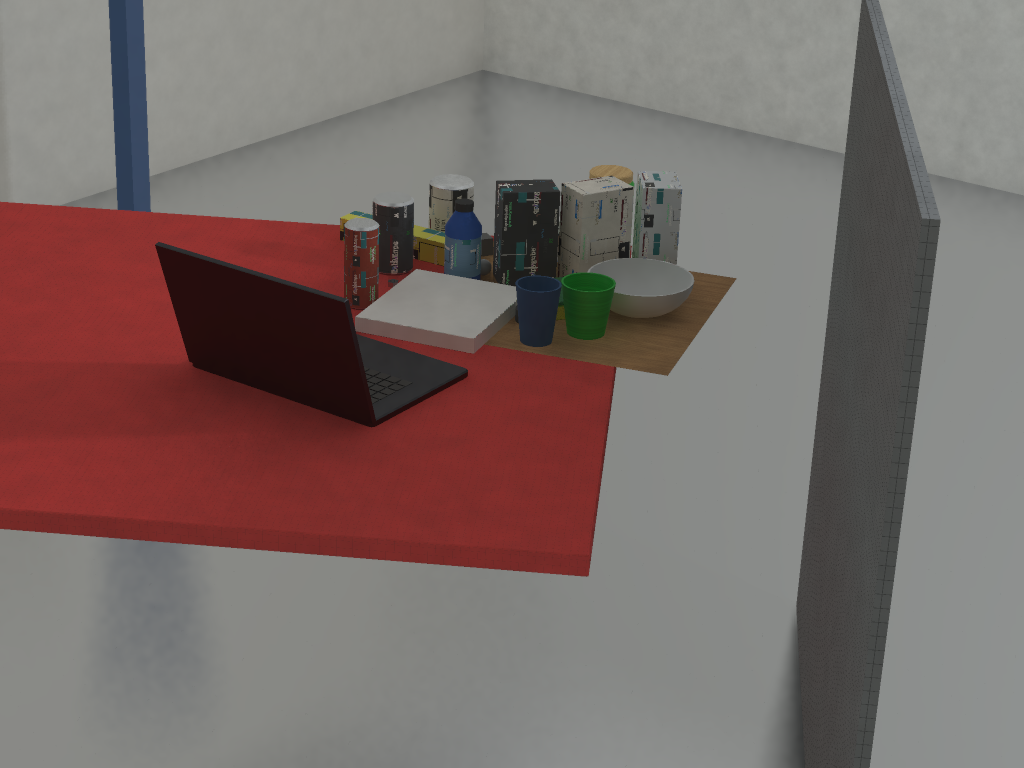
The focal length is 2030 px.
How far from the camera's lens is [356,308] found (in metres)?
3.119

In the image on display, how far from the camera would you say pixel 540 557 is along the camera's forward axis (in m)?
2.443

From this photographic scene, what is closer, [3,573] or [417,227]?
[417,227]

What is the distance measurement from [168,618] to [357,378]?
3.462 feet

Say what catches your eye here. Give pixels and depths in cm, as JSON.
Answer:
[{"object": "bowl", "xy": [646, 286], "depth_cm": 321.5}, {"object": "box", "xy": [440, 311], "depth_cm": 306.4}]

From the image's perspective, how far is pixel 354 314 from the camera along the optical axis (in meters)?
3.107

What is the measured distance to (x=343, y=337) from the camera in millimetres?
2654

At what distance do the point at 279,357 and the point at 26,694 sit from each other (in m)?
0.924

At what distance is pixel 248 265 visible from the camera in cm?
328.1

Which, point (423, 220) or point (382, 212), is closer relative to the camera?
point (382, 212)

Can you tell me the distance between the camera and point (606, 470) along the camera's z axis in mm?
4173

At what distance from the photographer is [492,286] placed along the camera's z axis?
3.167 m

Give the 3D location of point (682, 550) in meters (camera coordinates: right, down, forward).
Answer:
(0.324, 0.317, 3.871)

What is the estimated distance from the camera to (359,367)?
2673 mm

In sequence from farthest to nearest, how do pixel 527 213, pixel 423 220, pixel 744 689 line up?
pixel 423 220 → pixel 744 689 → pixel 527 213

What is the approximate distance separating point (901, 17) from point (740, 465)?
7.419ft

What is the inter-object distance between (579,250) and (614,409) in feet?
4.189

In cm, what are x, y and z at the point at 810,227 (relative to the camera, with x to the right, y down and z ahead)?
(82.1, -43.1, 559.7)
